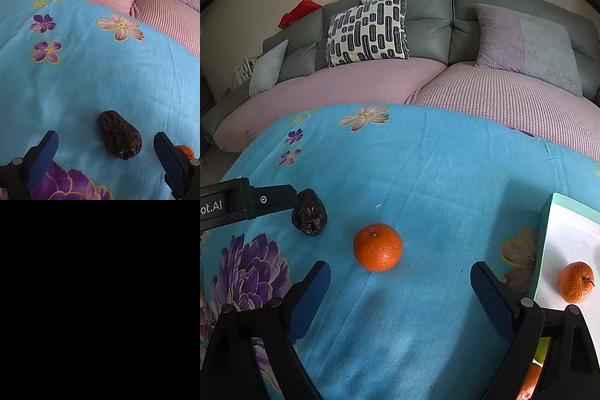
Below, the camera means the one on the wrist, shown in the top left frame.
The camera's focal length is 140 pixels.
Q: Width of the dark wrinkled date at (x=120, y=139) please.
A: 3.4 centimetres
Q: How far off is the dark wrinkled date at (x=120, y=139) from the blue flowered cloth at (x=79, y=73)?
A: 9.4 centimetres
